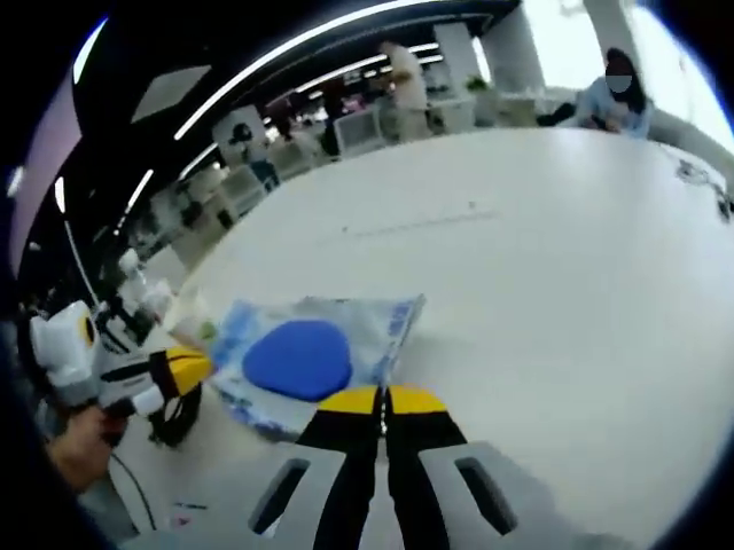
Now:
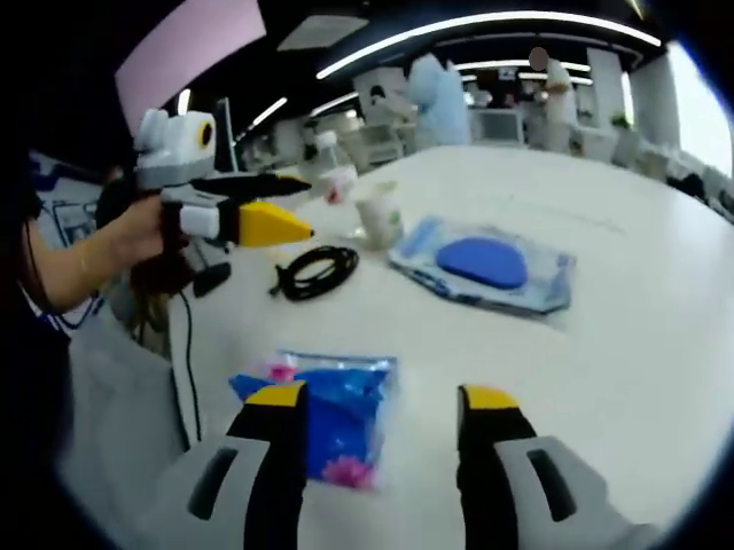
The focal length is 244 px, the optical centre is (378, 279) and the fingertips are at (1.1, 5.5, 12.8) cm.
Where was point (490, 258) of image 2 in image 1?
[301, 353]
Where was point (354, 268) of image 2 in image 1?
[200, 395]
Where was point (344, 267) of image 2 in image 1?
[189, 399]
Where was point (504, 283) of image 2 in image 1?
[314, 394]
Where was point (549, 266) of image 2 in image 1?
[379, 339]
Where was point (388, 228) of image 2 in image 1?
[205, 343]
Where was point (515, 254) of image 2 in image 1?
[335, 335]
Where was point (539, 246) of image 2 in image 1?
[367, 308]
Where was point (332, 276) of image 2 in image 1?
[183, 413]
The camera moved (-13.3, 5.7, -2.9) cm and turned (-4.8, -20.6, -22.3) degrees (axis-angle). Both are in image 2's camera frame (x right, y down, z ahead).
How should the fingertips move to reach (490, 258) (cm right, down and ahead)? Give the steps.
Same point in image 1: (301, 353)
Lens distortion: too large to triangulate
Depth by eye ≈ 25.2 cm
Right of the camera ≈ 12.5 cm
Down from the camera ≈ -2.4 cm
Offset = (right, down, depth) - fingertips = (12.5, -2.4, 25.2) - (1.1, 5.5, 12.8) = (11.4, -7.9, 12.4) cm
Would the fingertips close on that exact spot? no
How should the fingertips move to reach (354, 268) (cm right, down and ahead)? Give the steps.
Same point in image 1: (200, 395)
Lens distortion: too large to triangulate
Depth by eye ≈ 31.6 cm
Right of the camera = (x - centre x) × depth / focal length = (354 - 378) × 31.6 / 244 = -3.1 cm
Down from the camera = (y - centre y) × depth / focal length = (268 - 279) × 31.6 / 244 = -1.4 cm
Offset = (right, down, depth) - fingertips = (-3.1, -1.4, 31.6) - (1.1, 5.5, 12.8) = (-4.2, -6.9, 18.8) cm
Would the fingertips close on that exact spot? no
